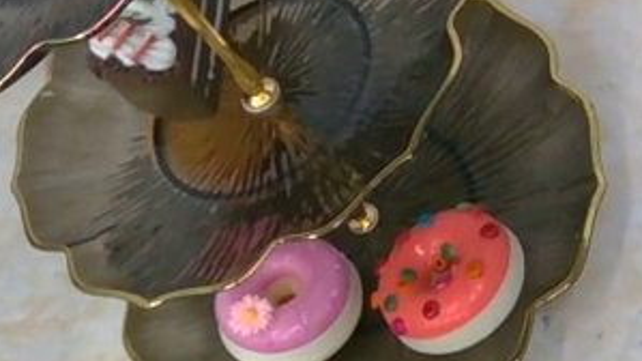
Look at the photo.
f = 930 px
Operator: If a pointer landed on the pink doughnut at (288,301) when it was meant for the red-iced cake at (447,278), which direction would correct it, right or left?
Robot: right
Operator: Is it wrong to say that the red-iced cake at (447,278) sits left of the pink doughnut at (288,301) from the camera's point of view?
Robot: yes
